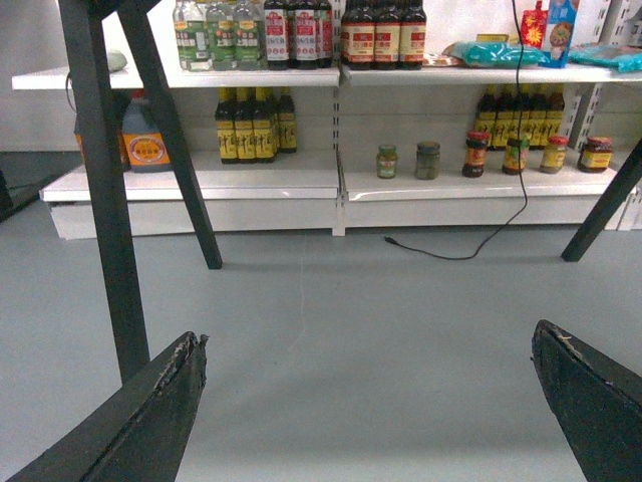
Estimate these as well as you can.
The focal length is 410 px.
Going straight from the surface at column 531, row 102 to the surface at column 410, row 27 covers 627 mm.
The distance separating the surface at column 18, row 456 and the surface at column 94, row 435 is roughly 820 mm.
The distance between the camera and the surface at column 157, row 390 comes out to 78 mm.
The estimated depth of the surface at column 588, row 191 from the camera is 1234 mm.
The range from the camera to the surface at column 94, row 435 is 67 mm.
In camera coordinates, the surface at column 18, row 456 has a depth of 664 mm.
